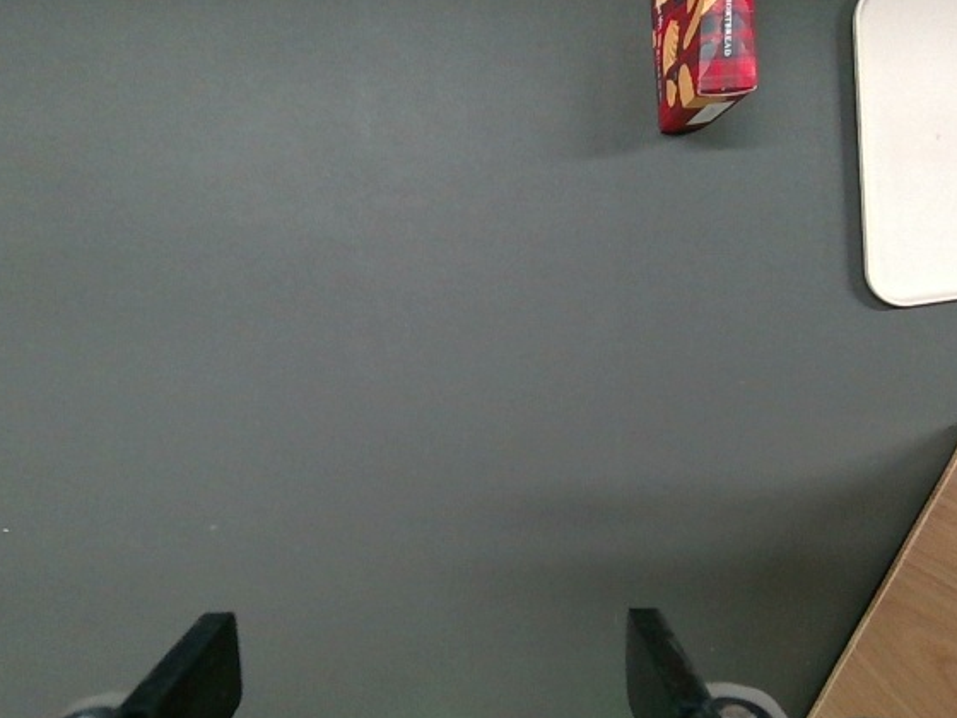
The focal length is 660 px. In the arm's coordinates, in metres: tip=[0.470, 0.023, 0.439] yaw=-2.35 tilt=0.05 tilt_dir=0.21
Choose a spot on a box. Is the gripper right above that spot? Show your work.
Box: at (704, 53)
Going straight down, the gripper lands at: (479, 394)
Gap right in the picture ≈ 0.159 m
Gap up in the picture ≈ 0.247 m
Picture right, in the arm's axes = (cos(yaw), sin(yaw)) = (cos(-2.35), sin(-2.35)) = (-0.703, -0.711)
Picture up, in the arm's axes = (-sin(yaw), cos(yaw)) = (0.711, -0.703)
Move = gap right × picture right + gap up × picture up = 0.159 × (-0.703, -0.711) + 0.247 × (0.711, -0.703) = (0.064, -0.287) m
Target = tip + move = (0.470, 0.023) + (0.064, -0.287) = (0.534, -0.264) m
Distance to move = √(0.064² + (-0.287)²) = 0.294 m
Lined up (within 0.02 m)? 0.294 ≥ 0.02, so no
